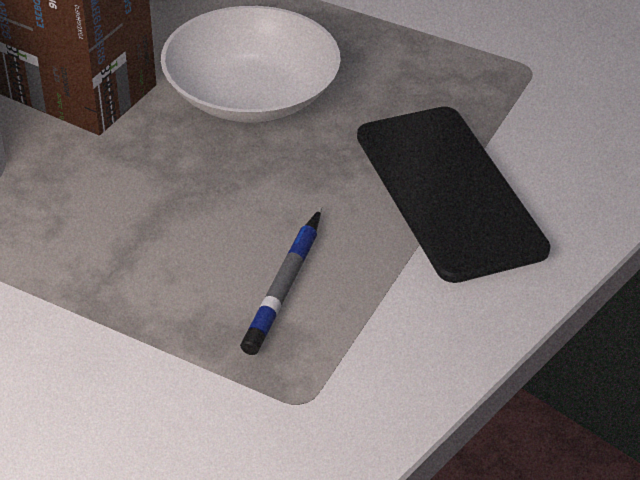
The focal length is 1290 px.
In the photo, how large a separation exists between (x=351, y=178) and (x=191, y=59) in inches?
6.06

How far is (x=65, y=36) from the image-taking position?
0.815 m

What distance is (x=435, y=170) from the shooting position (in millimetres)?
830

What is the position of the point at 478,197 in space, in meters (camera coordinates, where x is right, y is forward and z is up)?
(0.100, 0.812, 0.027)

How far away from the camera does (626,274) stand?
803 mm

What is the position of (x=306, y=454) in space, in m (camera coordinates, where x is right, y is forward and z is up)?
(-0.007, 0.678, -0.113)

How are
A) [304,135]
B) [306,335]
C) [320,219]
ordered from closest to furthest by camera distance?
[306,335], [320,219], [304,135]

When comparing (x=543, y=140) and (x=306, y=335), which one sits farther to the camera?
(x=543, y=140)

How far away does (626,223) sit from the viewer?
81.0cm

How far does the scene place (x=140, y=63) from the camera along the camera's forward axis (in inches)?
34.29

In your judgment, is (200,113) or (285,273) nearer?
(285,273)

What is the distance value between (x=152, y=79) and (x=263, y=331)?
0.247 metres

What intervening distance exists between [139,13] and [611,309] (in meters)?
1.031

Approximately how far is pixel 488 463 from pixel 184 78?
1.094 meters

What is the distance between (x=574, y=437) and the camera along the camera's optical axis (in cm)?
187.2

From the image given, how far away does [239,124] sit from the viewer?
87.2cm

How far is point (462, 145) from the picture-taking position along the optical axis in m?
0.848
